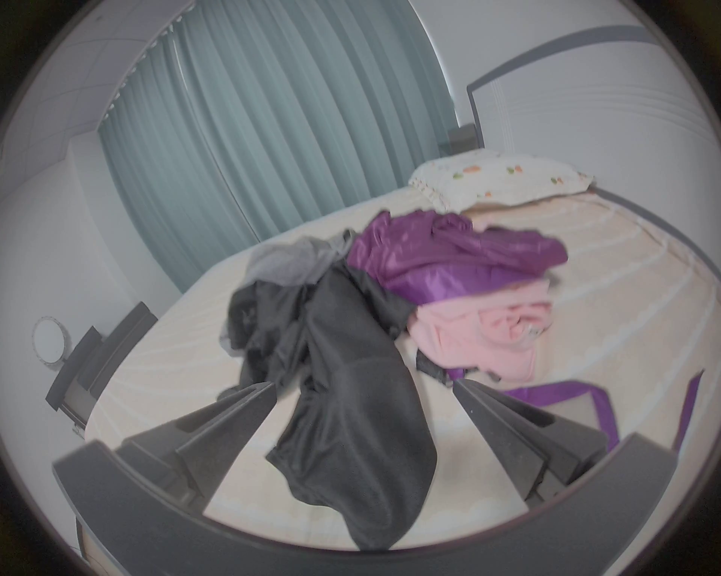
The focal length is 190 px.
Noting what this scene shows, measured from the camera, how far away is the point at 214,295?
0.660m

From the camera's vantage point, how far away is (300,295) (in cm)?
25.0

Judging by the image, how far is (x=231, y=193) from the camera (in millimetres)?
1306

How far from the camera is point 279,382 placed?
20.5 cm

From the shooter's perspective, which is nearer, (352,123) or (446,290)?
(446,290)

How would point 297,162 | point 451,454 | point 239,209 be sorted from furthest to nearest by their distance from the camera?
point 239,209 → point 297,162 → point 451,454

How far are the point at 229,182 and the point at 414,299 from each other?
1724 mm

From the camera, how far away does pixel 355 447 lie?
12.2 cm

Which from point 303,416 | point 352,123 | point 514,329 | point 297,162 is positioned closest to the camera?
point 514,329

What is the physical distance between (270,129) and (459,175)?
1.327m

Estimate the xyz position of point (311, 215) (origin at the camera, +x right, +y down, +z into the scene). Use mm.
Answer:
(-372, -555, 1415)

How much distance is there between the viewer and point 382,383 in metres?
0.147

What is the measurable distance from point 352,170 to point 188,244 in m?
1.842

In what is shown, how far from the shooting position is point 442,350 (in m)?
0.170

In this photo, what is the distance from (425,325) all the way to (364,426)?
11.4 cm

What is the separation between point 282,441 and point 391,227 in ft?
0.911

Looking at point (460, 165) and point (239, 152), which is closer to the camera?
point (460, 165)

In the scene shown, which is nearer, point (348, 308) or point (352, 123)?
point (348, 308)

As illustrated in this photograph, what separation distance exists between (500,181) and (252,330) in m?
0.597

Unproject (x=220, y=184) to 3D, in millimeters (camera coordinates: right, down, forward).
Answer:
(-1141, -845, 1256)

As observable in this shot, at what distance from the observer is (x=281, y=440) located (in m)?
0.147

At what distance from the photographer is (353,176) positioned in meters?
1.241

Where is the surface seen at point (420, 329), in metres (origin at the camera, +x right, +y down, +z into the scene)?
(0.064, 0.044, 0.198)
